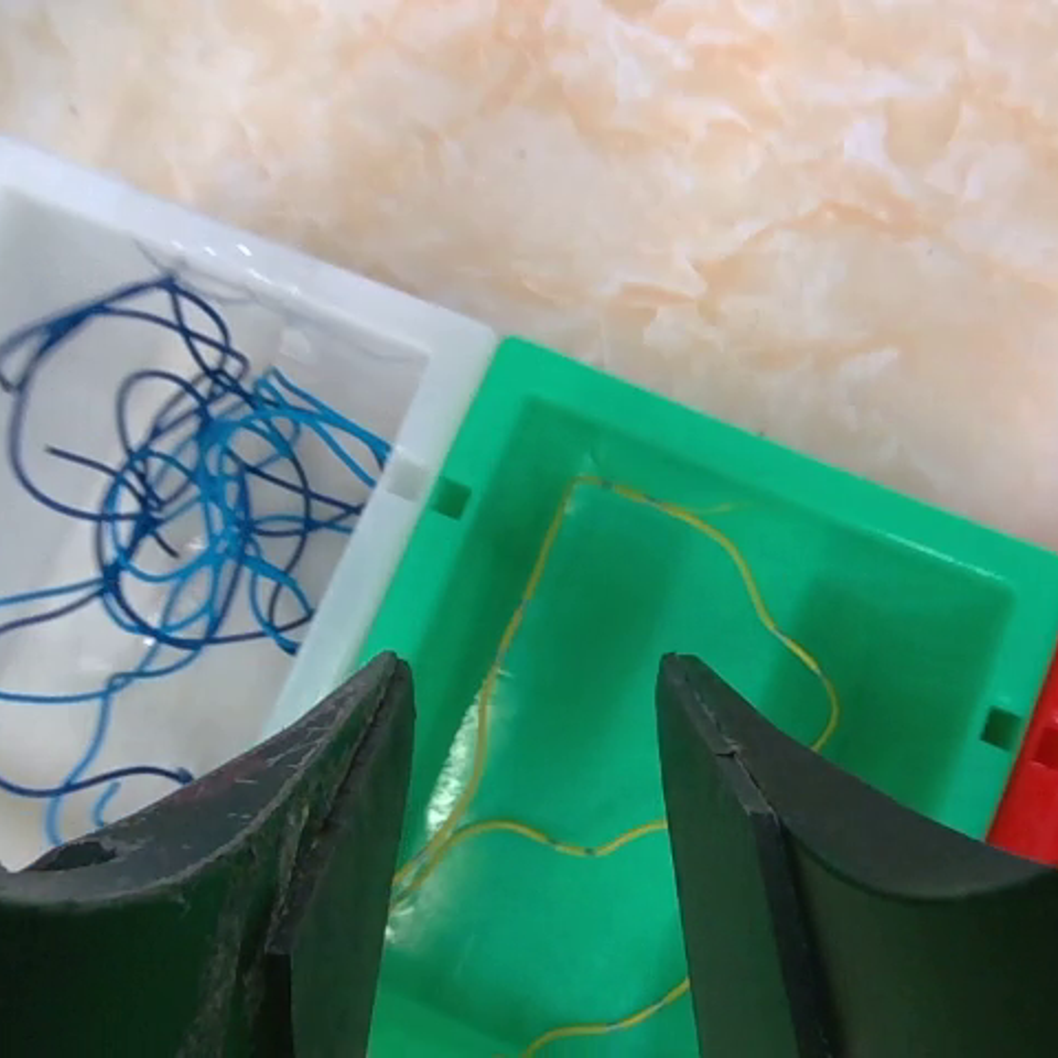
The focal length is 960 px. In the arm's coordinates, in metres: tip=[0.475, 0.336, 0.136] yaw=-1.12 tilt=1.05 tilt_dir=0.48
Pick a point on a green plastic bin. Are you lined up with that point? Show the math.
Green plastic bin: at (915, 600)
Spot straight below the gripper: (565, 686)
Gap right in the image ≈ 0.074 m
Gap up in the image ≈ 0.015 m
Image right, in the arm's axes = (cos(yaw), sin(yaw)) = (cos(-1.12), sin(-1.12)) = (0.436, -0.900)
Image up, in the arm's axes = (-sin(yaw), cos(yaw)) = (0.900, 0.436)
Move = gap right * image right + gap up * image up = 0.074 * (0.436, -0.900) + 0.015 * (0.900, 0.436) = (0.046, -0.060) m
Target = tip + move = (0.475, 0.336) + (0.046, -0.060) = (0.521, 0.276) m
Length of the move = sqrt(0.046^2 + (-0.060)^2) = 0.076 m
Lined up (within 0.02 m)? 0.076 >= 0.02, so no
